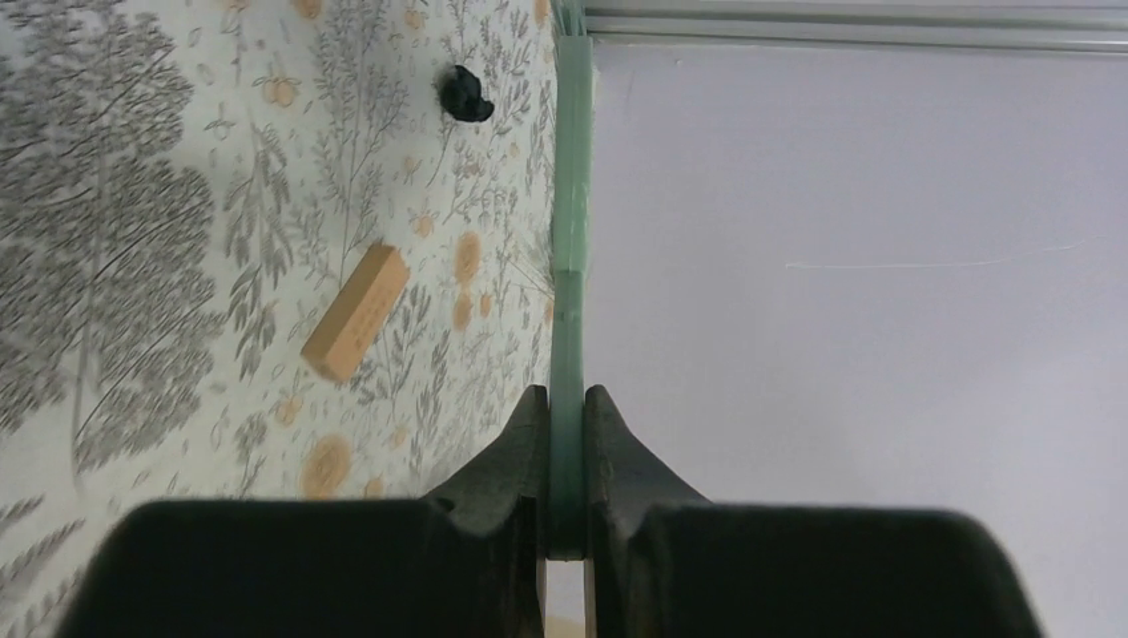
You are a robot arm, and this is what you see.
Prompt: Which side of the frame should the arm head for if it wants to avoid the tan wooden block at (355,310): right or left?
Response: Right

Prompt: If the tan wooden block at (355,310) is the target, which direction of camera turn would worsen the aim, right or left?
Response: Right

